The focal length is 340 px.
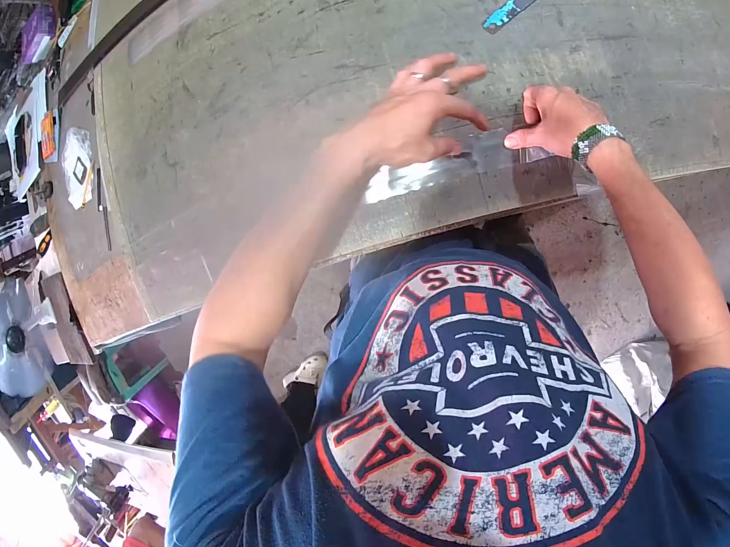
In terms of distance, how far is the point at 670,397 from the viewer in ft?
0.64

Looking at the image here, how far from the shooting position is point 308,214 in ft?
0.96

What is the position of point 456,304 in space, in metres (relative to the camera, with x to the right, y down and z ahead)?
(0.073, 0.025, 0.265)

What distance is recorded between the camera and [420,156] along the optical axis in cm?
31.2

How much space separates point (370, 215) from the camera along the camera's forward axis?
0.44 metres

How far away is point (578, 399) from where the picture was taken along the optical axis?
18.3 centimetres

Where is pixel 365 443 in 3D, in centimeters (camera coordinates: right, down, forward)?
(-0.3, 10.2, 18.8)

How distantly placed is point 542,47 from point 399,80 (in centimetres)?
20.9

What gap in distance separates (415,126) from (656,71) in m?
0.40

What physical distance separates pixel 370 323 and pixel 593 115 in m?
0.32

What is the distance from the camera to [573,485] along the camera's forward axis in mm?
125

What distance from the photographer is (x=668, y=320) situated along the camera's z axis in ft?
0.74

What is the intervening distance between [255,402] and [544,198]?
1.327 feet

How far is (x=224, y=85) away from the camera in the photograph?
16.71 inches

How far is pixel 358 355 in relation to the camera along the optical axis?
318mm

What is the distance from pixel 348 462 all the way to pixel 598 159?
0.33 m

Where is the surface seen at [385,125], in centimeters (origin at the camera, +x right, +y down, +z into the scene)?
(1.4, -13.3, 28.7)
